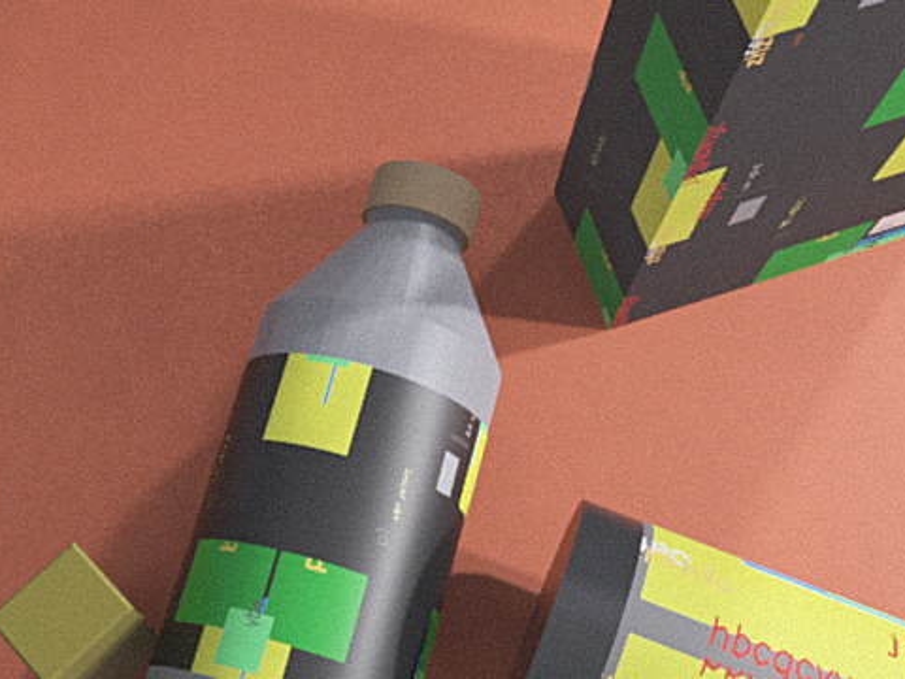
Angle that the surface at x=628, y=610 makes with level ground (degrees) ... 10°
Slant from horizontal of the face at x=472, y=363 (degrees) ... 49°
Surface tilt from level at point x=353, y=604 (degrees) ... 23°
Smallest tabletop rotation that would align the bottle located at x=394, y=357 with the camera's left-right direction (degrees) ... 76°
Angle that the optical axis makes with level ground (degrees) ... 71°
